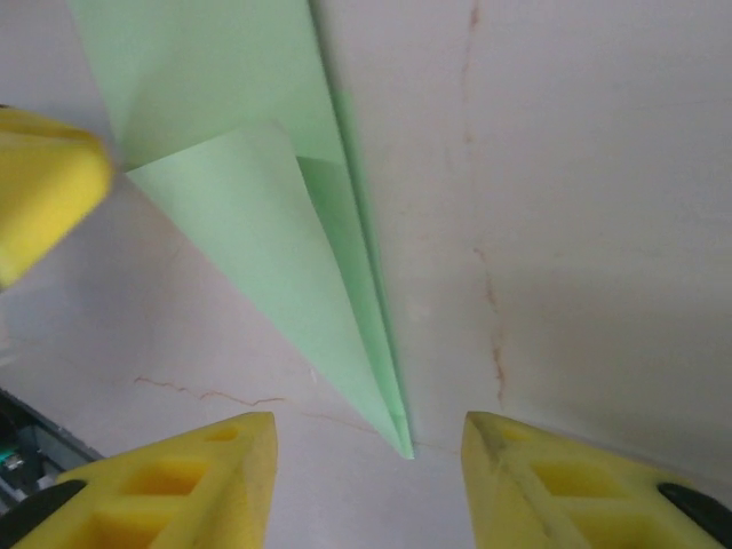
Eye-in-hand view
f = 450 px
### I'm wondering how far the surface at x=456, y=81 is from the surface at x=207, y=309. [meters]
0.115 meters

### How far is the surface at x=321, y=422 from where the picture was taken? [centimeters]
14.4 centimeters

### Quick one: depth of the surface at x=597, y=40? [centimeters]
7.9 centimeters

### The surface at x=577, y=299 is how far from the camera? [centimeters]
9.2 centimeters

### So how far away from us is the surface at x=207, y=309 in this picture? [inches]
6.4 inches

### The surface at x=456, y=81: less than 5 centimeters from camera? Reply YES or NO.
NO

